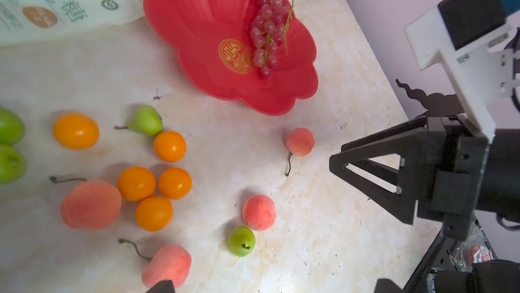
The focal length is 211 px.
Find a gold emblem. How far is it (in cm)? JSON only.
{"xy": [235, 56], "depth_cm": 33.7}
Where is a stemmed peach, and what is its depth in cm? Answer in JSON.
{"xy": [166, 266], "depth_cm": 18.4}
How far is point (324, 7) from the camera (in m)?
0.517
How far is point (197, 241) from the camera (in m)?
0.239
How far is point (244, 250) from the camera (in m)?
0.230
